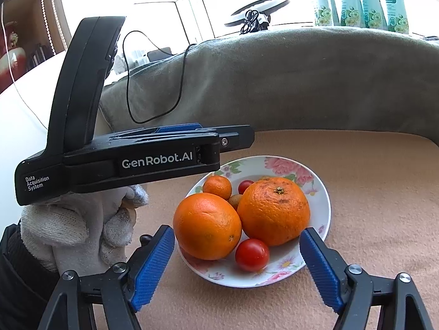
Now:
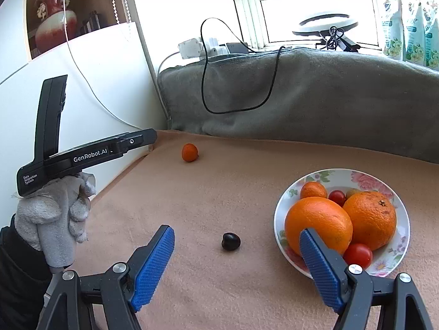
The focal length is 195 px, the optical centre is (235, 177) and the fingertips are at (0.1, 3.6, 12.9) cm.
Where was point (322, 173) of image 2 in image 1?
[232, 165]
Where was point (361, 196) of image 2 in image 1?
[256, 185]
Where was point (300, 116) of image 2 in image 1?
[213, 109]
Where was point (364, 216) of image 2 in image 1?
[252, 208]
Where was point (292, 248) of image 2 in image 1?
[187, 252]
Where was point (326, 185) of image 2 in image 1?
[236, 177]
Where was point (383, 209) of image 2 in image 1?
[278, 198]
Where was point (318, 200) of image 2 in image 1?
[197, 196]
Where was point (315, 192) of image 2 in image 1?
[212, 186]
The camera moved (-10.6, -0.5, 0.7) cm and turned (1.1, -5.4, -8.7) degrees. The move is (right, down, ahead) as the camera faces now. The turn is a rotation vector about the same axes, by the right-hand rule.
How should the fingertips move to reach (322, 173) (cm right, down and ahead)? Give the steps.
In image 1: (232, 165)
Lens distortion: too large to triangulate
Estimated depth ≈ 27.1 cm
Right of the camera ≈ 13.1 cm
Down from the camera ≈ -0.6 cm
From the fingertips = (right, down, depth) - fingertips = (13.1, -0.6, 27.1) - (0.1, 3.6, 12.9) = (13.0, -4.2, 14.2) cm
Between the fingers? no
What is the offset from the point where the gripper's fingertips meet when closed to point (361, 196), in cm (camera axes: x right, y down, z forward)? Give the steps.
In image 1: (256, 185)
Lens distortion: too large to triangulate
Estimated depth ≈ 18.6 cm
Right of the camera ≈ 14.3 cm
Down from the camera ≈ 2.1 cm
From the fingertips = (right, down, depth) - fingertips = (14.3, 2.1, 18.6) - (0.1, 3.6, 12.9) = (14.2, -1.5, 5.7) cm
Between the fingers? no
